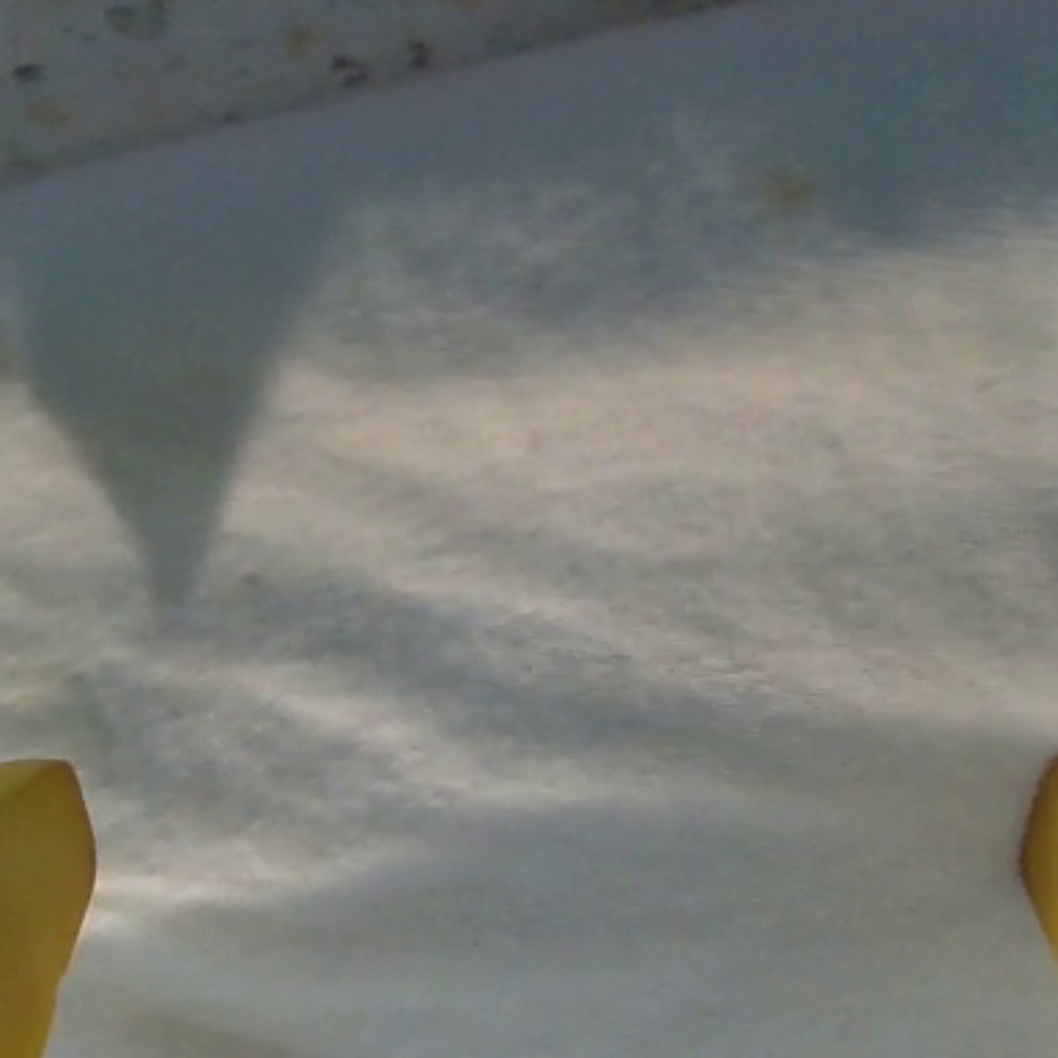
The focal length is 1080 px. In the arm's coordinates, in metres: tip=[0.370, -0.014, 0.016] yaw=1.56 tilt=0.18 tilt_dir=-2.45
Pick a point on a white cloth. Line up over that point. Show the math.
White cloth: at (796, 398)
Where the gripper would land: (567, 784)
Gap right in the picture: about 0.018 m
Gap up in the picture: about 0.037 m
Picture right, in the arm's axes = (cos(yaw), sin(yaw)) = (cos(1.56), sin(1.56)) = (0.011, 1.000)
Picture up, in the arm's axes = (-sin(yaw), cos(yaw)) = (-1.000, 0.011)
Move = gap right * picture right + gap up * picture up = 0.018 * (0.011, 1.000) + 0.037 * (-1.000, 0.011) = (-0.037, 0.018) m
New position = tip + move = (0.370, -0.014) + (-0.037, 0.018) = (0.333, 0.004) m
Distance to move = sqrt((-0.037)^2 + 0.018^2) = 0.041 m
Lined up to begin with (within 0.02 m)? 0.041 >= 0.02, so no
